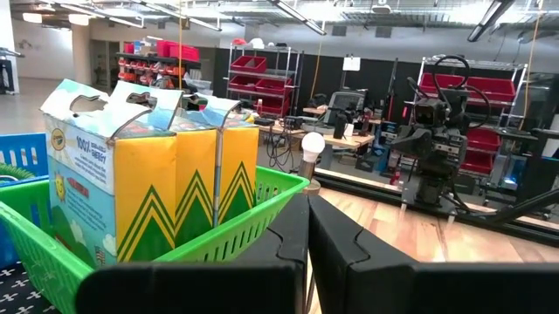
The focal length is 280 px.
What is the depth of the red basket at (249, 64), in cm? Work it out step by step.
True span ≈ 65.5 cm
Edges: (232, 62), (266, 65)
Apparent span = √((266 − 232)² + (65 − 62)²) = 34 px
Depth = focal length × true span / apparent span = 280 × 65.5 / 34 = 539.4 cm
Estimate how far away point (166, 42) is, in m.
2.848
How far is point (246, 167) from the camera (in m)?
0.166
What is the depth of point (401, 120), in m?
4.237
